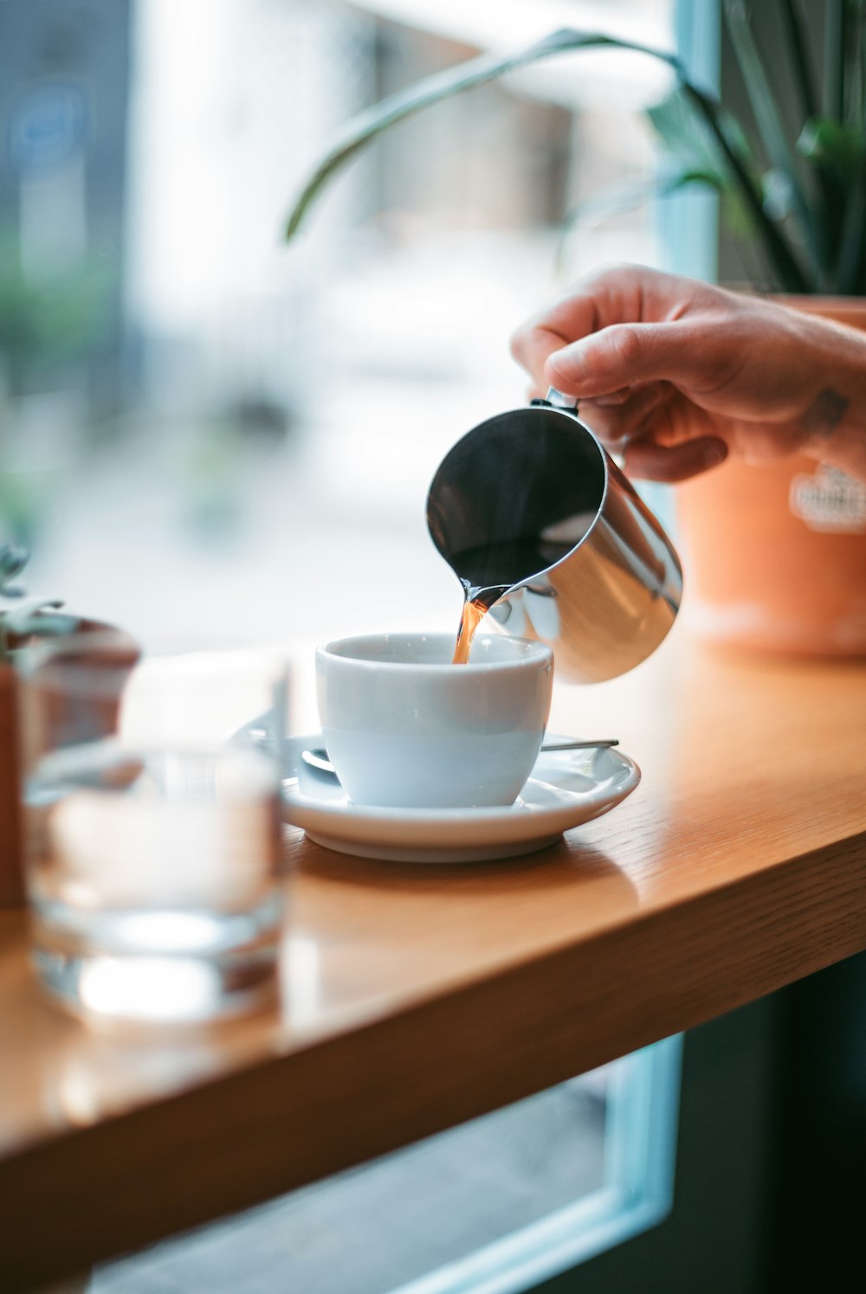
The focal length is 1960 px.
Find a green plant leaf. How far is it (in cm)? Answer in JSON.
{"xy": [520, 60], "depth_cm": 94.3}
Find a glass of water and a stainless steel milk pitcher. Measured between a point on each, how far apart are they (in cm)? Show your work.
Glass of water: pixel (153, 827), depth ≈ 55.1 cm
Stainless steel milk pitcher: pixel (557, 540), depth ≈ 79.5 cm
Gap in the image plane ≈ 16.0 cm
Depth gap = 79.5 − 55.1 = 24.4 cm
Distance = √(gap in the image plane² + depth gap²) = √(16.0² + 24.4²) = 29.2 cm
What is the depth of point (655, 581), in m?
0.79
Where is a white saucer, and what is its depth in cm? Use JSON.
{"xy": [458, 827], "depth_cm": 65.0}
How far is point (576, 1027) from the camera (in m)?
0.61
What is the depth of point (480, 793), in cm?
67.9
